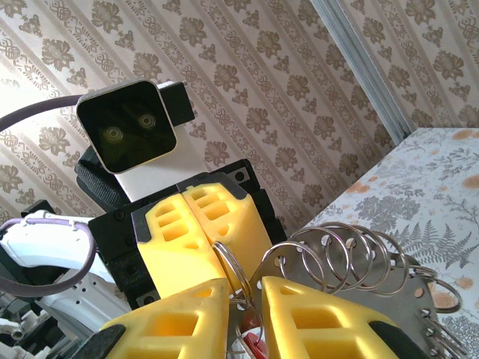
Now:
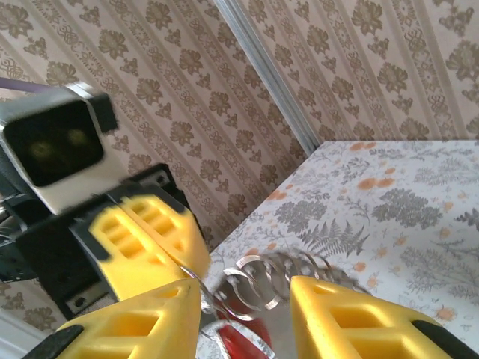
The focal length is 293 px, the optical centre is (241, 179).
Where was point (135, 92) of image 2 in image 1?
[212, 79]
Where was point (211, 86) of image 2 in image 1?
[289, 69]
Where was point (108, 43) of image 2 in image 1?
[188, 31]
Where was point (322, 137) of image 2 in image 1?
[415, 123]
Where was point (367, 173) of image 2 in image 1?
[477, 168]
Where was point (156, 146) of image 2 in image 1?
[231, 133]
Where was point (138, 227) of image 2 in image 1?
moved
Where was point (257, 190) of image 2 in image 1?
[336, 180]
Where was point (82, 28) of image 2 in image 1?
[165, 18]
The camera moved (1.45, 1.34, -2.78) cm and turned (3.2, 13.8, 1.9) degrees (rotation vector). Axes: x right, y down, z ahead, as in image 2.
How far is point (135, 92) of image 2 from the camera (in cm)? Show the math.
Match in image 1: (212, 79)
Lens distortion: small
With the camera's turn undone = (212, 79) rotated by (-3.2, -13.8, -1.9) degrees = (135, 94)
Parallax in y = 94 - 92 = 2 px, too small to triangulate
Estimated depth ≈ 74.2 cm
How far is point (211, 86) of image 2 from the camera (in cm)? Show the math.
Match in image 1: (289, 69)
Lens distortion: small
With the camera's turn undone = (289, 69) rotated by (-3.2, -13.8, -1.9) degrees = (214, 88)
Parallax in x = 214 - 211 = 3 px, too small to triangulate
Estimated depth ≈ 82.8 cm
